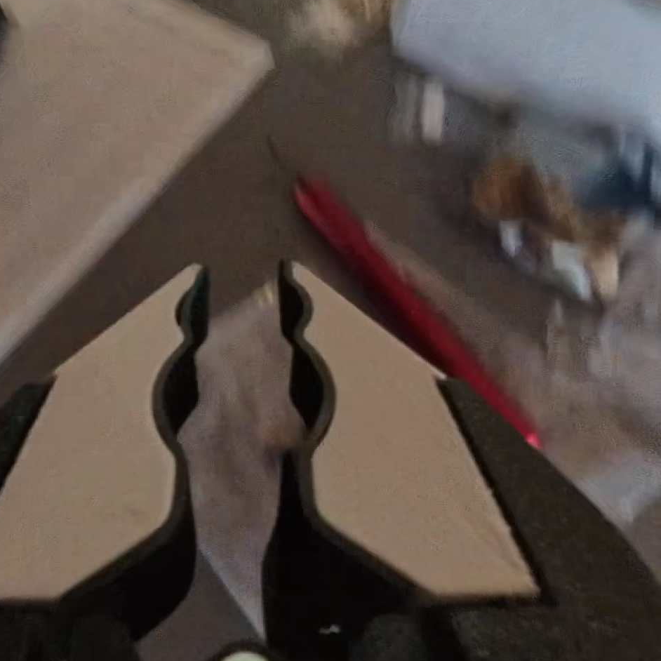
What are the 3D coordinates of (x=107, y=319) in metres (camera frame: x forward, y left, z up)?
(0.270, 0.112, 0.006)

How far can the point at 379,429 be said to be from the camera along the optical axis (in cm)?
8.7

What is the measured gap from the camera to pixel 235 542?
0.781ft

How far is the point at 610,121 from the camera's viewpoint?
0.975 ft

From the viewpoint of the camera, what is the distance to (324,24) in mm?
346

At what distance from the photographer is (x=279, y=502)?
0.245 metres

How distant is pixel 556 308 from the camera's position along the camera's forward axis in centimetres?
28.8

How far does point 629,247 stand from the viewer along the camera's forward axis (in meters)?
0.287

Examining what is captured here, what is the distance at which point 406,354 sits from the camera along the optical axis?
0.104 meters

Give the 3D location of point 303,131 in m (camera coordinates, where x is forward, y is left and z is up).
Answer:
(0.318, 0.017, 0.112)

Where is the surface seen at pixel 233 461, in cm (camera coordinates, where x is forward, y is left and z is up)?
(25.0, 4.4, -5.8)

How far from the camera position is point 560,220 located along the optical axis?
0.280 meters

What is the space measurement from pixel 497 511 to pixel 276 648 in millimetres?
184
